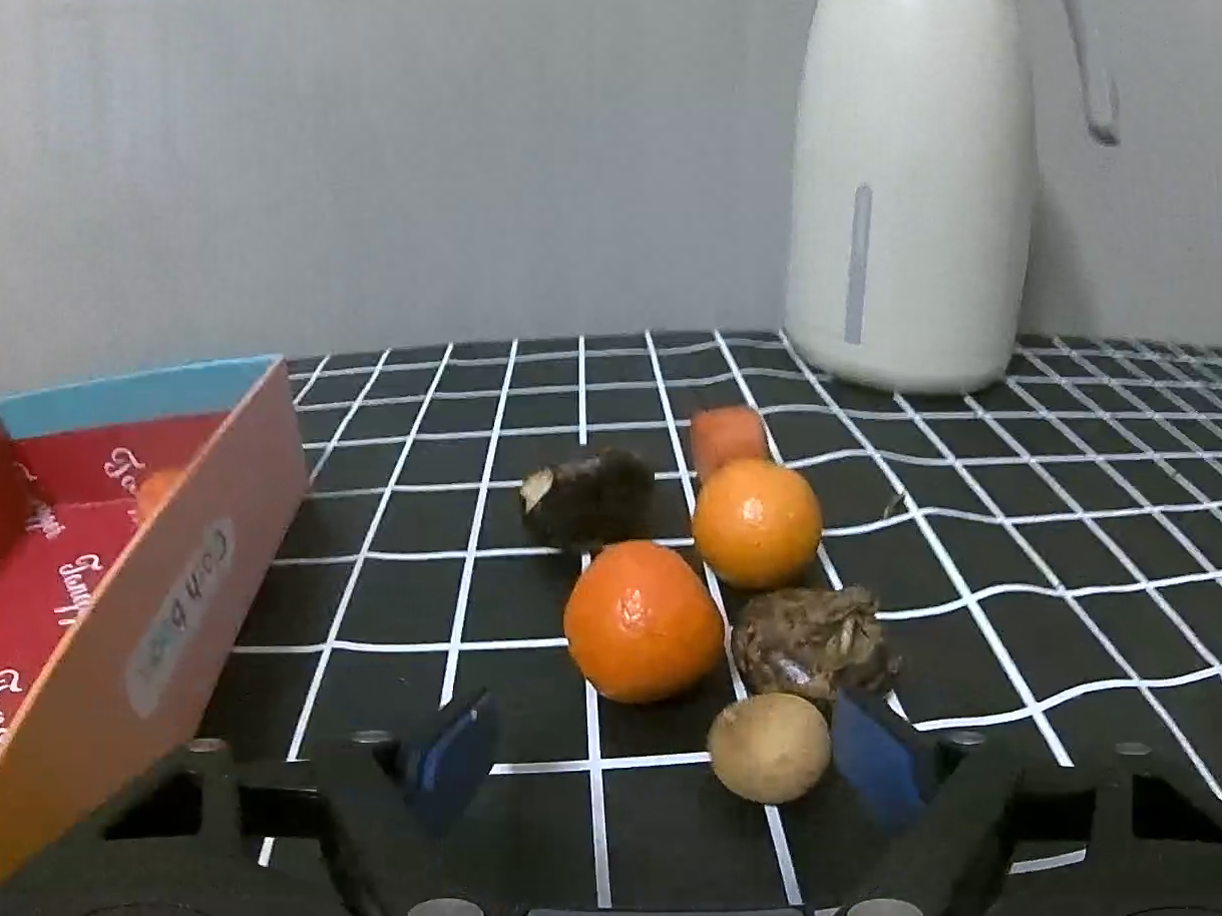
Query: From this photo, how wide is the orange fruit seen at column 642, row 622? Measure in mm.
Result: 36 millimeters
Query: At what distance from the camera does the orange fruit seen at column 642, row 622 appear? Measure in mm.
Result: 168 millimeters
